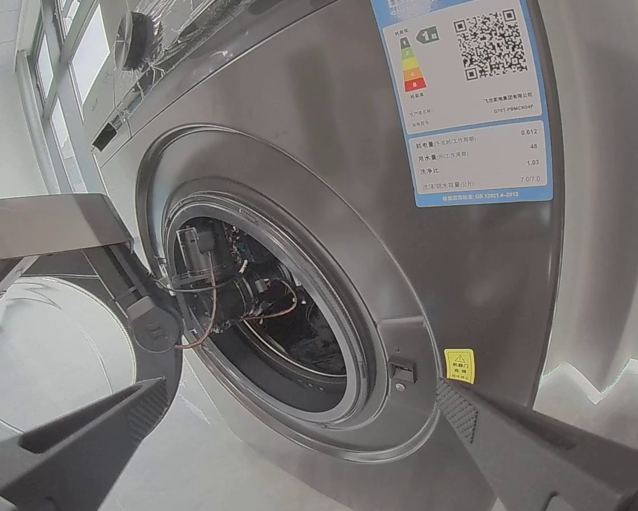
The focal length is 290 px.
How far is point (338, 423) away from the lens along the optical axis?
32.2 centimetres

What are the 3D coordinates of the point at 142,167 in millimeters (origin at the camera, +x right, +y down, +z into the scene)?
(-213, -105, 308)

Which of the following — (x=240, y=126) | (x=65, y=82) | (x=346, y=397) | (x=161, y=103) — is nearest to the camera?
(x=240, y=126)

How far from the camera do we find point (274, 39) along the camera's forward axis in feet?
0.465

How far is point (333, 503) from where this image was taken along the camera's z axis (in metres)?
0.486

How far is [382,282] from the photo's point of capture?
0.194m

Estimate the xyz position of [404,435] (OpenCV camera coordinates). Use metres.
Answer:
(0.086, 0.179, 0.261)

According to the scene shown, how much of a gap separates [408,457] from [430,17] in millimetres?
360

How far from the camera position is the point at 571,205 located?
4.30 inches

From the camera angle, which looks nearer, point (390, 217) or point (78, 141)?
point (390, 217)

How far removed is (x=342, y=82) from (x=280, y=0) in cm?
6.2

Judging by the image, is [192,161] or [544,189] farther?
[192,161]

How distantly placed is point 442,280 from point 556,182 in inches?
3.09

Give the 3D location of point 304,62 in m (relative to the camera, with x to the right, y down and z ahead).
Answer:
(-0.007, -0.106, 0.142)

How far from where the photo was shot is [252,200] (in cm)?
23.5

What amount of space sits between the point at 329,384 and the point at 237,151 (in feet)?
1.104

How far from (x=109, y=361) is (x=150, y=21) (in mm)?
434

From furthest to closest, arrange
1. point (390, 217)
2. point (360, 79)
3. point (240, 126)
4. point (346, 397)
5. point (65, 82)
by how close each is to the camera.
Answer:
point (65, 82), point (346, 397), point (240, 126), point (390, 217), point (360, 79)

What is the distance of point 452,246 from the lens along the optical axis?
0.485ft

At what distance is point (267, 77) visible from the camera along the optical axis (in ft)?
0.519

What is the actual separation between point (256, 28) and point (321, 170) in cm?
9.7

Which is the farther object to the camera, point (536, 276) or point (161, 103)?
point (161, 103)

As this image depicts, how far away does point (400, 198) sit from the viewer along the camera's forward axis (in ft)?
0.499
